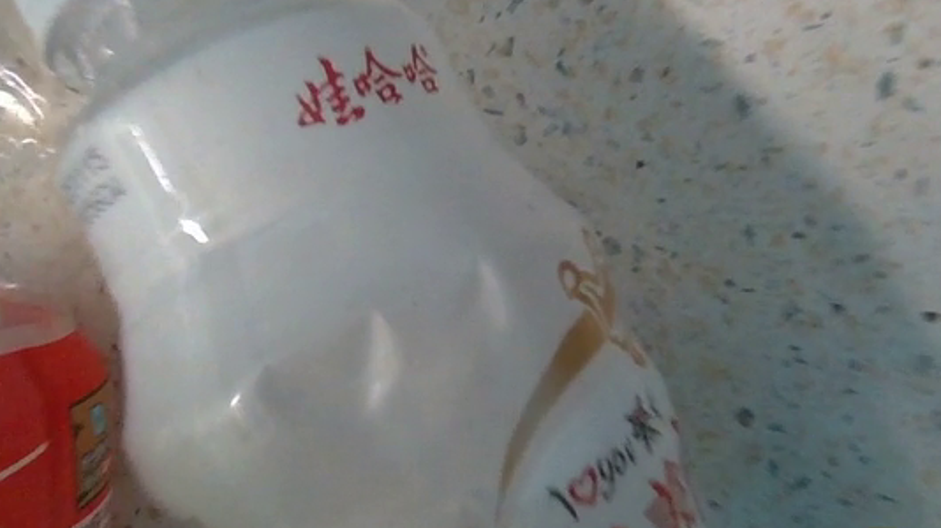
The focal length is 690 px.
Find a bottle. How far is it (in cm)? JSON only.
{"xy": [392, 388], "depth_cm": 6.9}
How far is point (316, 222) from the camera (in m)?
0.069
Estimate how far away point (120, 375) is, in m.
0.131
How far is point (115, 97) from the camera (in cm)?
7.2
